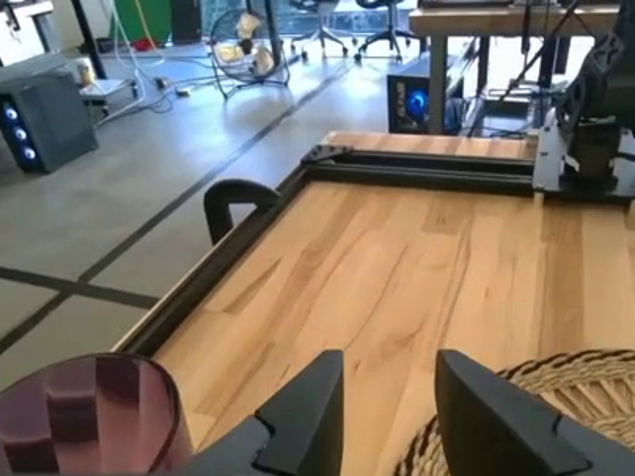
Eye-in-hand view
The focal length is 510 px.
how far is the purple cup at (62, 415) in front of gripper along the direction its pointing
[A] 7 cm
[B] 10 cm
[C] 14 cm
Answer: [B]
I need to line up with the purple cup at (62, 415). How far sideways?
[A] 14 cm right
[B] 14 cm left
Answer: [B]
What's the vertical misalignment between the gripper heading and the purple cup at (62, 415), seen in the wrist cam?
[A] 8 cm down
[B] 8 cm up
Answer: [A]
